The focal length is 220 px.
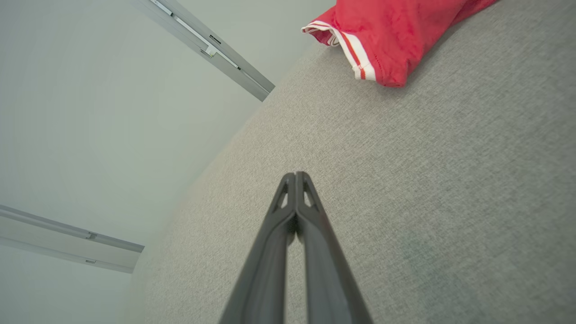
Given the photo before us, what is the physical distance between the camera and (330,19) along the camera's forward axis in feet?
0.83

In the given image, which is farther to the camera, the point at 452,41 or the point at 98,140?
the point at 98,140

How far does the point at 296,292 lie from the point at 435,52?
23.3cm

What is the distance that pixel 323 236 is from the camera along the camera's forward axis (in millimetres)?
70

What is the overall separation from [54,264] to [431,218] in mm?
1282

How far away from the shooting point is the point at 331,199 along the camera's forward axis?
0.638 ft

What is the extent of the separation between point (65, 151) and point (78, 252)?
48.0 cm

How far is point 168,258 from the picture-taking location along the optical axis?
0.42 meters

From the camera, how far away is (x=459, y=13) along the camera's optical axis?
0.18 meters

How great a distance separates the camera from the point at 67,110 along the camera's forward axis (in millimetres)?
679

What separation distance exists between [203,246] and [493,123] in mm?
348

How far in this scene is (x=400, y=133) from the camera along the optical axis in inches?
6.89

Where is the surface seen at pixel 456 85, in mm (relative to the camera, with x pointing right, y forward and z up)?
(126, 159, 56)

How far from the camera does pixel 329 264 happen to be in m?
0.06

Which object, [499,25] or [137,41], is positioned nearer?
[499,25]

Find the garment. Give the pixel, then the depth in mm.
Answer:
(391,31), 184 mm

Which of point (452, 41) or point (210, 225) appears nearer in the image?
point (452, 41)

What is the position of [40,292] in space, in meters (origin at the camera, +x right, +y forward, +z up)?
(-0.890, 0.749, -0.478)
